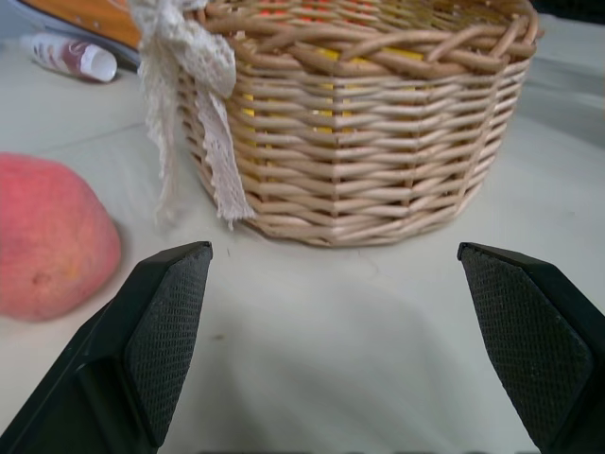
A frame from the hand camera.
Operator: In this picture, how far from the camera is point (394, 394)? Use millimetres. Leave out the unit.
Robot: 131
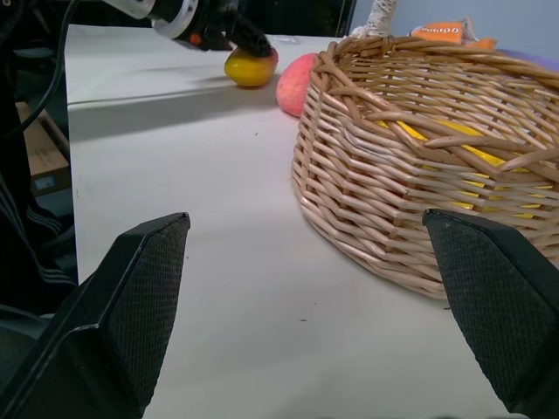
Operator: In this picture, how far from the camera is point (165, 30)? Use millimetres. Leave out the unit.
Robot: 345
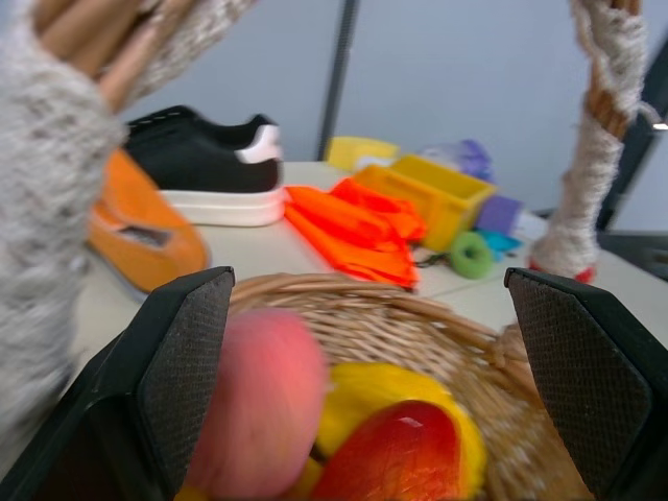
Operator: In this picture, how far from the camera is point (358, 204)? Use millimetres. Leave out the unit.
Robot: 503
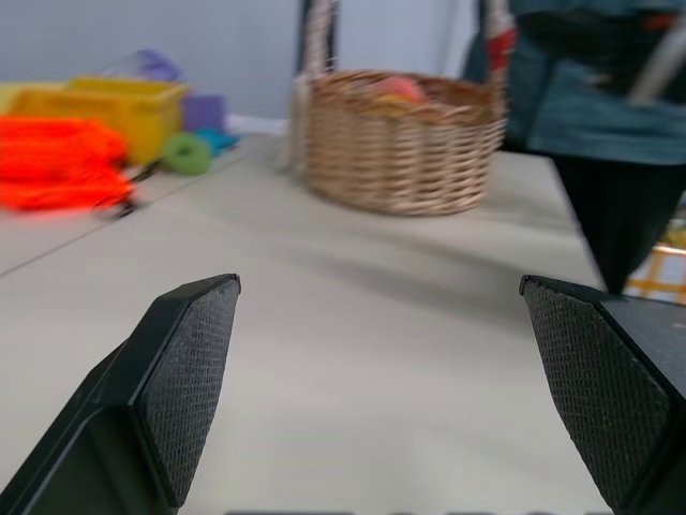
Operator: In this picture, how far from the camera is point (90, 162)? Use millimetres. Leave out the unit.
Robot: 408
